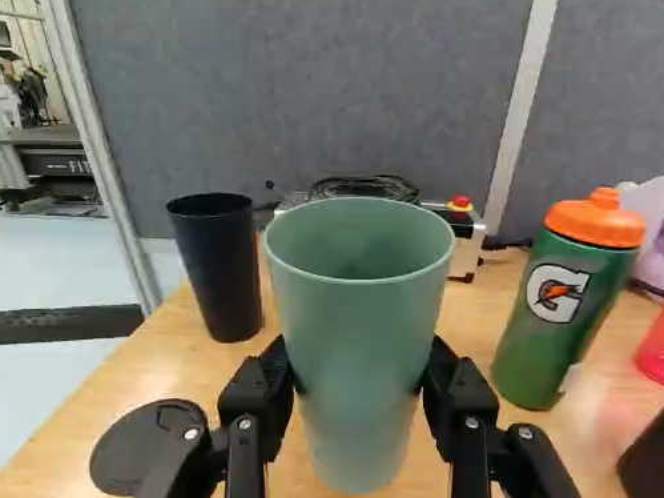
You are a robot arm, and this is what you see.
What is the distance between the black cup at (x=213, y=224) and the green cup at (x=358, y=264), measured point to point?
7.9 in
which is deeper the green cup at (x=358, y=264) or the black cup at (x=213, y=224)
the black cup
What size is the black cup at (x=213, y=224) along its longest edge?
7.0 in
